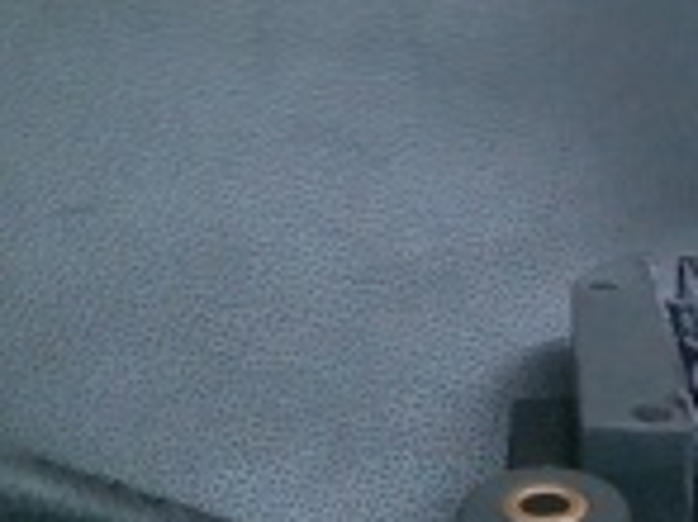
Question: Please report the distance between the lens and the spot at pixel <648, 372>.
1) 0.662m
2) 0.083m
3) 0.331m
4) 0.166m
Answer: 2)

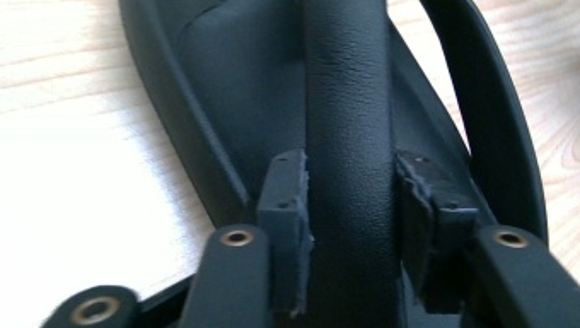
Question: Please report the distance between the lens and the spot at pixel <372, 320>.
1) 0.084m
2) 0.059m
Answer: 1)

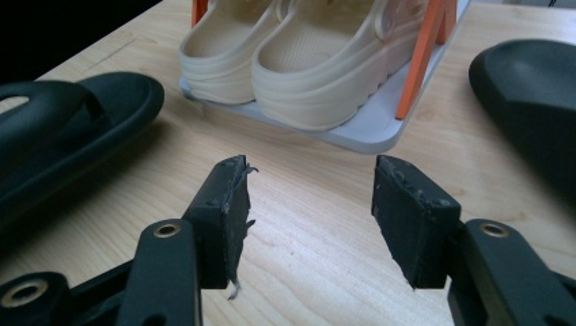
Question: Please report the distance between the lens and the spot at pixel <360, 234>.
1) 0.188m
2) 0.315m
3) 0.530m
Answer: 1)

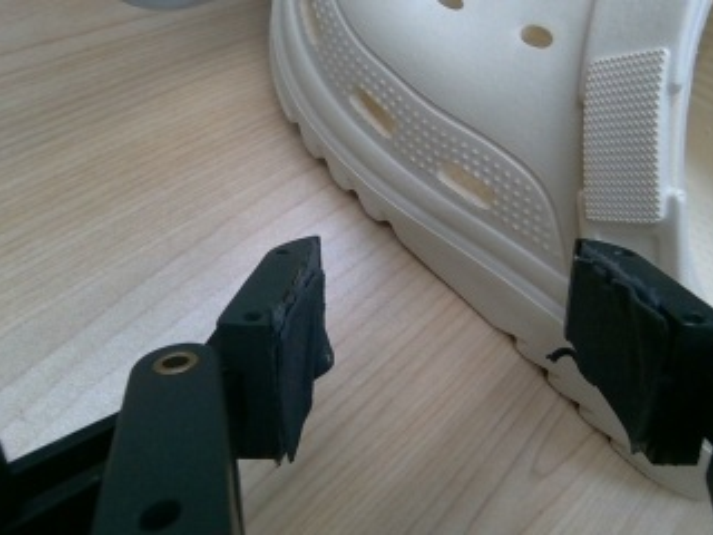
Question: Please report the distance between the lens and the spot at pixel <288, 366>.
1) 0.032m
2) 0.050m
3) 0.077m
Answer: 3)

